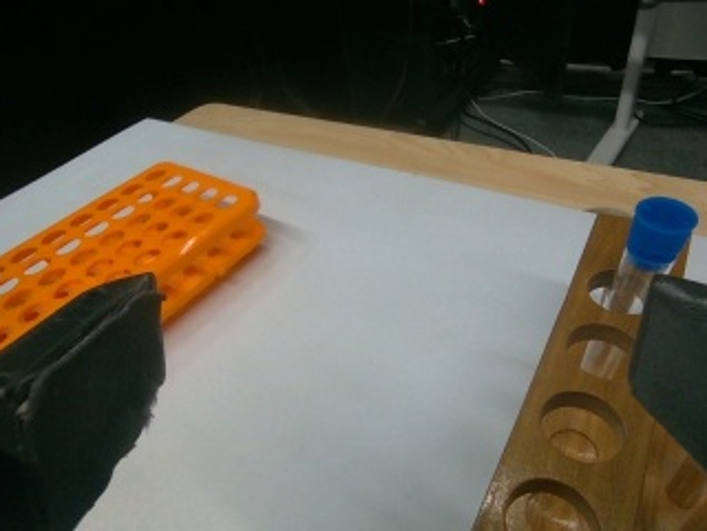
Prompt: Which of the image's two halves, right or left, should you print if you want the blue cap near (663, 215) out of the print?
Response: left

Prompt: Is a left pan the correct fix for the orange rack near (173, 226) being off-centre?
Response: yes

